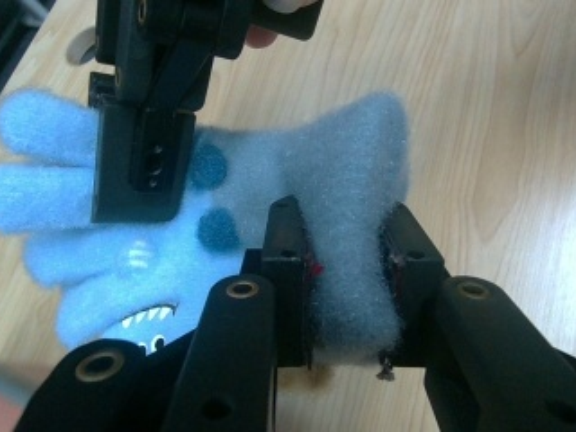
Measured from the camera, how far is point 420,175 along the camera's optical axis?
9.33 inches

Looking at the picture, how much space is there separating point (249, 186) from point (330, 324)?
44mm

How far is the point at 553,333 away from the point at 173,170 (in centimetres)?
19.2

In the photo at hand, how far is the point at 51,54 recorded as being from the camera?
0.414 m

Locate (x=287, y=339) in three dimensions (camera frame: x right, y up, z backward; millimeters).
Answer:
(0, -24, -75)

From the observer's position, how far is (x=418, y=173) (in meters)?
0.238

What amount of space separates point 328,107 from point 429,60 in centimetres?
7.5

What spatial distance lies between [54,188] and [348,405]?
17.2 centimetres

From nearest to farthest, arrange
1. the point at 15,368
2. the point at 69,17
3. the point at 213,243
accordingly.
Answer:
the point at 213,243 → the point at 15,368 → the point at 69,17

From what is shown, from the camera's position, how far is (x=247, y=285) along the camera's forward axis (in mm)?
73

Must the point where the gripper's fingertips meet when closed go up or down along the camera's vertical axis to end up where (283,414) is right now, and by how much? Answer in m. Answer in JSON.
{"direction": "down", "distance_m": 0.101}

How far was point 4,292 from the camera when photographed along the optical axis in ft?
1.025

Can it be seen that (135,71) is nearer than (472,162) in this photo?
Yes

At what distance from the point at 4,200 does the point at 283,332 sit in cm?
9.1

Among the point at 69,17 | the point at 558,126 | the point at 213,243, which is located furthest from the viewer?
the point at 69,17

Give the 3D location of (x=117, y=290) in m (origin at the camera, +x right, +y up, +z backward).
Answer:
(-0.055, -0.024, -0.127)

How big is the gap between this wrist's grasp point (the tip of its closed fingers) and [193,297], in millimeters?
44

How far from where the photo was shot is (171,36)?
7.7cm

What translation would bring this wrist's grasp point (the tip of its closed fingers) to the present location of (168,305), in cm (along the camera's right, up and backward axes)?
(-5.1, -2.1, -1.1)

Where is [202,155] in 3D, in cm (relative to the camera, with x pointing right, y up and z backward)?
(-2.4, 1.7, -11.0)

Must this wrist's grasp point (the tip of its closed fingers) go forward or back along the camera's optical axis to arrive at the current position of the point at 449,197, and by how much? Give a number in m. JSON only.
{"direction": "forward", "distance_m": 0.114}

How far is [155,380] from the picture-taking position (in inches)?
2.41

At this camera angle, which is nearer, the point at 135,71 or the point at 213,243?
the point at 135,71

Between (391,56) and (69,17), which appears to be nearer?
(391,56)

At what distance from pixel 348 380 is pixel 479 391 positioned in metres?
0.168

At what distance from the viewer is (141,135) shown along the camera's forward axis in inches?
4.10

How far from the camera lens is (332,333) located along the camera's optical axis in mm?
77
